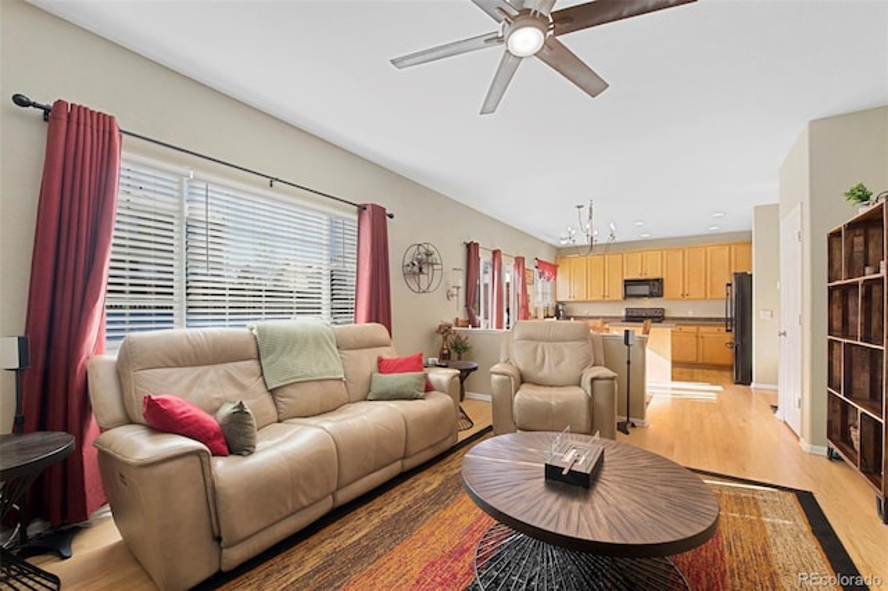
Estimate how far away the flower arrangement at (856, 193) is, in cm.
257.6
